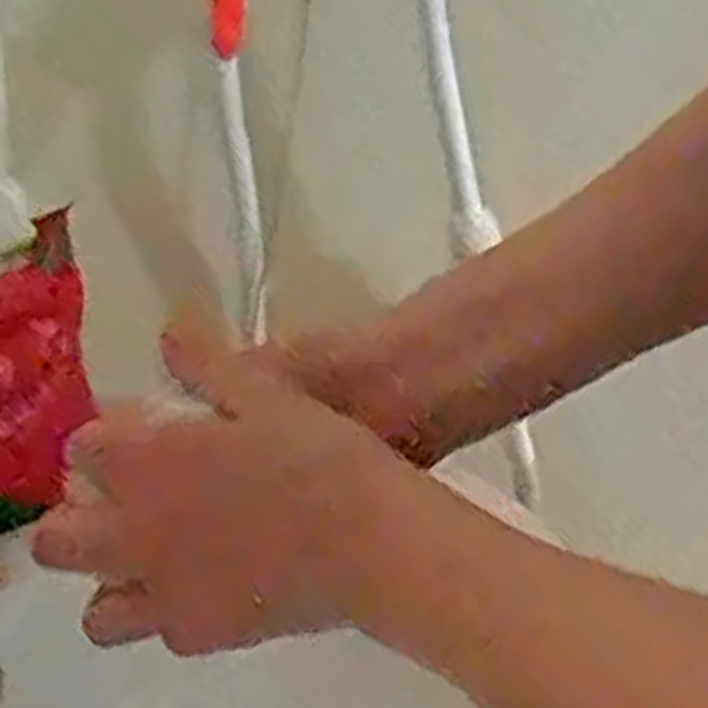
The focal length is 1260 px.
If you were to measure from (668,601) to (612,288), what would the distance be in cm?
14.9

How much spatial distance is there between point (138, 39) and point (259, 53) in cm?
6.8

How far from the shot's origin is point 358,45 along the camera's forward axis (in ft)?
2.538

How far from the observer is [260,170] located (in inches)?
30.82

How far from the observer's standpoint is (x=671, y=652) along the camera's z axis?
13.14 inches

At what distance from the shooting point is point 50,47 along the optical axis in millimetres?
628

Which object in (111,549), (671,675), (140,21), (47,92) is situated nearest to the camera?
(671,675)

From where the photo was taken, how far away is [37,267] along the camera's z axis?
0.691 metres

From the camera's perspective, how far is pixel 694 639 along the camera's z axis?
13.07 inches

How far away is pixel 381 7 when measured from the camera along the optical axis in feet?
2.535

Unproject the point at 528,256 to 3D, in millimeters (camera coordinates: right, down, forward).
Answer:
(64, -36, 458)

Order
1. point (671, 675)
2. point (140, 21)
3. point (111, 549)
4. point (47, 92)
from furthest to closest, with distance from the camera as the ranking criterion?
point (140, 21) > point (47, 92) > point (111, 549) > point (671, 675)

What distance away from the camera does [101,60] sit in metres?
0.683

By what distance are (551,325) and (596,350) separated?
0.020 m

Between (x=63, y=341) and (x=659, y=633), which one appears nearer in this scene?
(x=659, y=633)

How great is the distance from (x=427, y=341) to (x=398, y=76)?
1.246 ft

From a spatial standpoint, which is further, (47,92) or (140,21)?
(140,21)

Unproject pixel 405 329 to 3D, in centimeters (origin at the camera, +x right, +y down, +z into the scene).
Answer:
(1.9, -0.9, 46.2)

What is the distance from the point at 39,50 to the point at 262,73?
15.3cm

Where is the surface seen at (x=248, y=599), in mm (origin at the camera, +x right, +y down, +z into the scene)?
(-36, 85, 441)

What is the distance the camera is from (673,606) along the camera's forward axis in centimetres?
34.1

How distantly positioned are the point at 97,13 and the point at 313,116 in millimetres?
159

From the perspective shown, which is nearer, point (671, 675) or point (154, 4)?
point (671, 675)
